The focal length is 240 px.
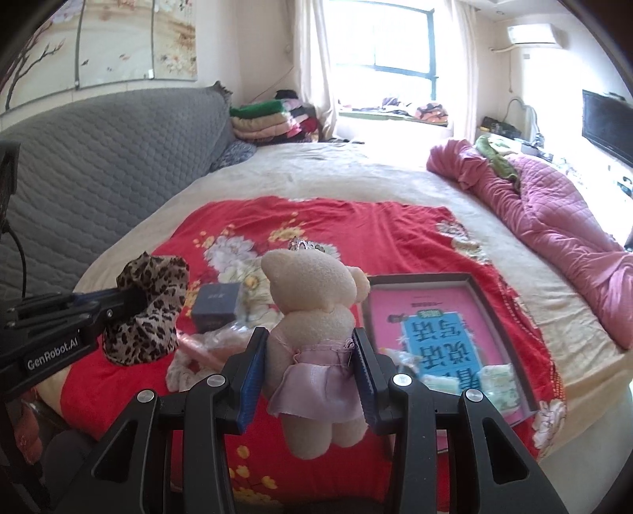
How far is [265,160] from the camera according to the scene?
130.6cm

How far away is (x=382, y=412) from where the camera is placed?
0.064 meters

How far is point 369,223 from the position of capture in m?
0.642

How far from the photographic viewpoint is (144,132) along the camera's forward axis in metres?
0.747

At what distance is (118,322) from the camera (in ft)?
0.388

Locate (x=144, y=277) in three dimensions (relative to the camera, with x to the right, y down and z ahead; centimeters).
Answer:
(-11.1, 0.4, 13.4)

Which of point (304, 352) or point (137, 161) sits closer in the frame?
point (304, 352)

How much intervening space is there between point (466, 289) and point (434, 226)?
0.265m

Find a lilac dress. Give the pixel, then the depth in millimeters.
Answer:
[316, 390], 86 millimeters

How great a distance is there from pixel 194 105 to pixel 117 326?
1572 mm

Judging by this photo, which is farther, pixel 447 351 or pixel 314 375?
pixel 447 351

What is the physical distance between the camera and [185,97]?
40.85 inches

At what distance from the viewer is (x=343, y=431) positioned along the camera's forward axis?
0.298 ft

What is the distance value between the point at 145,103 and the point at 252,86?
1.977m

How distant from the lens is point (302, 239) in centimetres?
59.9

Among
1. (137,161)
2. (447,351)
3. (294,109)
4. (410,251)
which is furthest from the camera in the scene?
(294,109)

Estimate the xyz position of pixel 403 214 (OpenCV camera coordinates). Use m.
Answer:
(0.268, -0.163, 0.668)

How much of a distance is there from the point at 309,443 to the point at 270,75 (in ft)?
10.105
